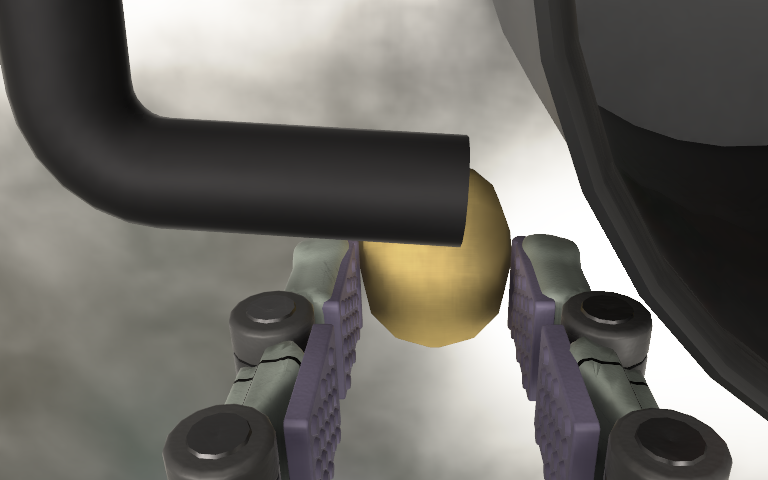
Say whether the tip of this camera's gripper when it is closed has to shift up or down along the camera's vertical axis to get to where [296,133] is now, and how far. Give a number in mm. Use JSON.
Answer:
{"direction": "up", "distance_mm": 32}

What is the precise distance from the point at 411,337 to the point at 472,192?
35mm

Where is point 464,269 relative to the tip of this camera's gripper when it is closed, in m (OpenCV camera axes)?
(0.006, -0.011, -0.001)

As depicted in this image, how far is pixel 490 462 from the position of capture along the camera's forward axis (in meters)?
0.307

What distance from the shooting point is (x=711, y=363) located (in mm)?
94

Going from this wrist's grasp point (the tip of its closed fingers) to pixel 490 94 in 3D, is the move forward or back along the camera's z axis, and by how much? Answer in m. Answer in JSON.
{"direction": "forward", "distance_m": 0.097}

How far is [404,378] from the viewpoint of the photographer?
28.9 centimetres

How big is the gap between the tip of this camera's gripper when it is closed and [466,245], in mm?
17

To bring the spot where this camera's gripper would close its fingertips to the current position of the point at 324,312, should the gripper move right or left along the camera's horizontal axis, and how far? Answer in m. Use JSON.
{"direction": "left", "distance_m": 0.021}

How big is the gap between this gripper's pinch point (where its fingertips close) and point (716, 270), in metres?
0.057

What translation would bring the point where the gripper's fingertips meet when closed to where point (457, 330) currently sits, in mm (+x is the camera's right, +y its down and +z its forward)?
(5, 2, 12)

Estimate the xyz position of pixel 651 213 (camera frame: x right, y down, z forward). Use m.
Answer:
(0.055, -0.005, 0.147)

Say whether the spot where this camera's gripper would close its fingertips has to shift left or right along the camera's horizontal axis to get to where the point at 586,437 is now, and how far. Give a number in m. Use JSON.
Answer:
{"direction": "right", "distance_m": 0.017}

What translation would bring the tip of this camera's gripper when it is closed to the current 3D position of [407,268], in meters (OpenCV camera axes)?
(-0.006, -0.011, 0.000)

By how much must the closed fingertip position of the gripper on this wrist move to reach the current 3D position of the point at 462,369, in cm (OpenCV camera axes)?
(2.2, 3.5, 14.7)

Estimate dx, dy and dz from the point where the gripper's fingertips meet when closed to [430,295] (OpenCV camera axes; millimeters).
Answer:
(-1, -6, 1)

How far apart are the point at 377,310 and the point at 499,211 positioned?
0.034 metres

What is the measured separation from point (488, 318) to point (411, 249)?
2.8 centimetres

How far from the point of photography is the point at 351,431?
0.303m

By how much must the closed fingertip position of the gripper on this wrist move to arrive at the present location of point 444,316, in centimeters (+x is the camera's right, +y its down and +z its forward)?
(0.2, -0.2, 0.4)
